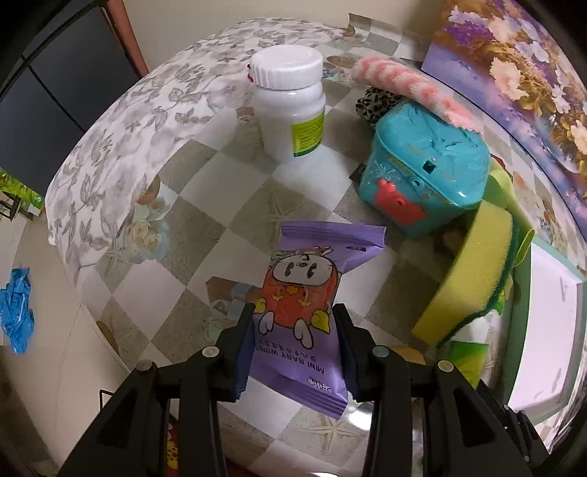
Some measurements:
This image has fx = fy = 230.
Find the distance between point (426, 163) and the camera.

10.2 cm

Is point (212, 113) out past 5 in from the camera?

yes

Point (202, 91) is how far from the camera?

24.4 cm

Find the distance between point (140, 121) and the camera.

23.8 cm

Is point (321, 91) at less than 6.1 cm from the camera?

no

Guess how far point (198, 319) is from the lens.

16.5 cm

